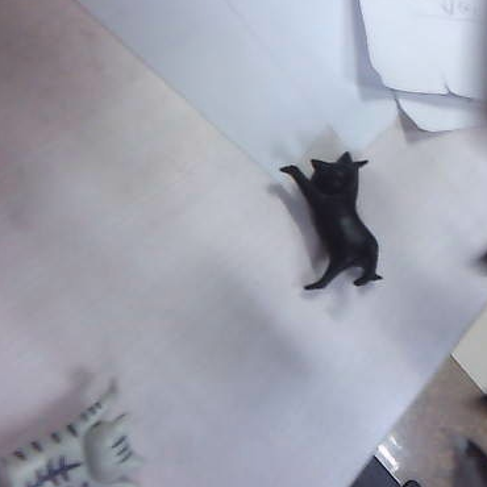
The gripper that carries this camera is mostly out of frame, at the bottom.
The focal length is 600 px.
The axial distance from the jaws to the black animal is 0.16 m.
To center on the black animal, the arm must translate right.
